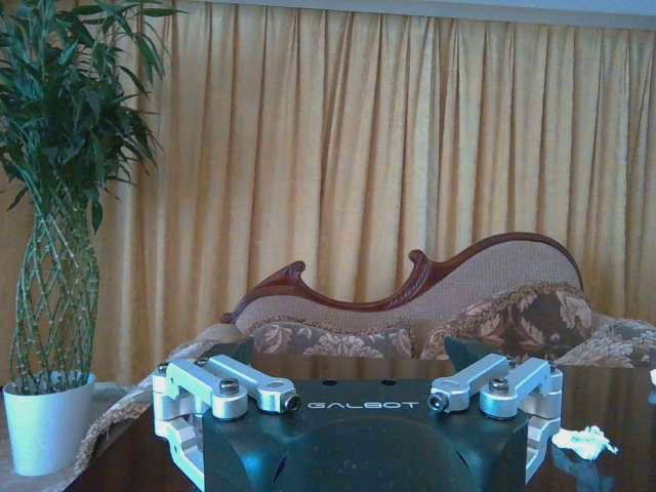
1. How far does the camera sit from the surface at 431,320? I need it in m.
1.82 m.
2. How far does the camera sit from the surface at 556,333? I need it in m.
1.61 m.
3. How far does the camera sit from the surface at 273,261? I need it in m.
2.43 m.
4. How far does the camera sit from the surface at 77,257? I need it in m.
1.71 m.
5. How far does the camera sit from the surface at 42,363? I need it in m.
1.73 m.
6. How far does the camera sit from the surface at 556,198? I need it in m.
2.47 m.
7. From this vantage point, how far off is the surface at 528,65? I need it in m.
2.46 m.
